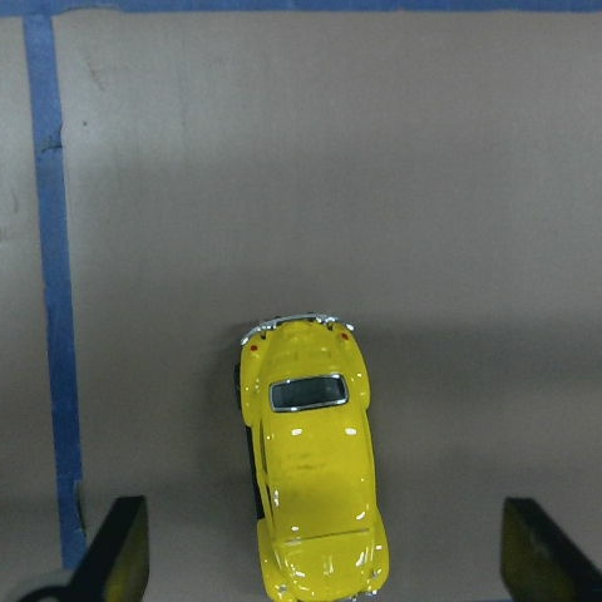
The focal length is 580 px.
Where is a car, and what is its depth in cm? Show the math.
Position in the image: (302, 389)
Opposite edges: (251, 467), (372, 450)
Apparent size = √((372 - 251)² + (467 - 450)²) = 122 px
Physical size ≈ 4.3 cm
Depth = focal length × physical size / apparent size = 580 × 4.3 / 122 = 20.4 cm
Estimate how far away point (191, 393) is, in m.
0.225
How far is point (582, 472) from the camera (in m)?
0.238
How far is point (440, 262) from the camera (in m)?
0.224
